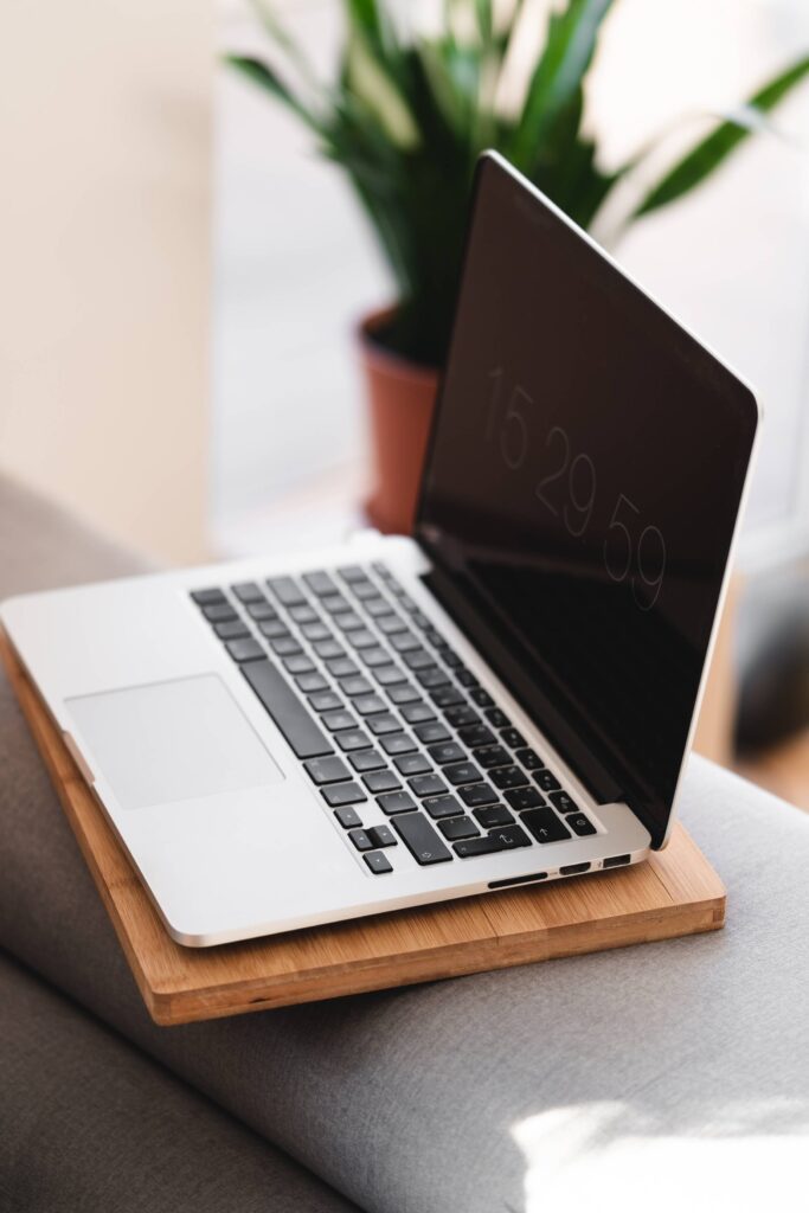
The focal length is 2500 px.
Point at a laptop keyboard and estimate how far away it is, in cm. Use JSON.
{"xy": [387, 718], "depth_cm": 113.7}
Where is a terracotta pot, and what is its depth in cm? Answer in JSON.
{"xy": [396, 427], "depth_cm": 192.0}
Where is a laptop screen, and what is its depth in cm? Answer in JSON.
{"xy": [582, 492], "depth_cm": 113.3}
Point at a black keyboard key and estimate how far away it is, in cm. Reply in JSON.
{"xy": [493, 842], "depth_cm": 104.7}
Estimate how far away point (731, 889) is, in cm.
107.9
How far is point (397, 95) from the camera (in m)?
1.804
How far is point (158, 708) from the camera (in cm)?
113.4
